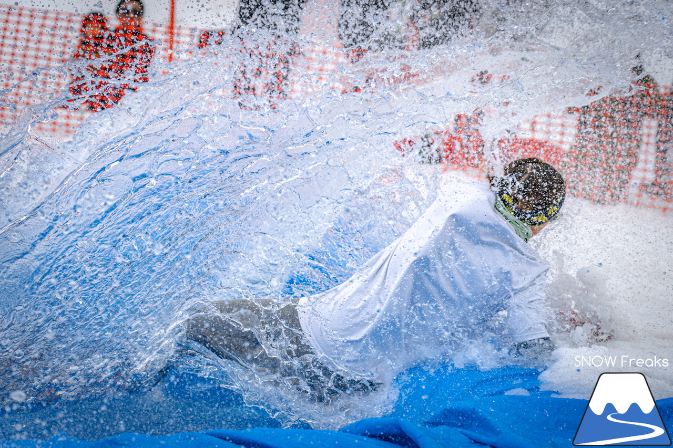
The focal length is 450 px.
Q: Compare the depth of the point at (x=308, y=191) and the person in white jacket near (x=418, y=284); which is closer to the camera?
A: the person in white jacket near (x=418, y=284)
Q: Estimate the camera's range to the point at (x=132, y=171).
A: 5.5ft
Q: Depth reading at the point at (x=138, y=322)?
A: 5.1ft
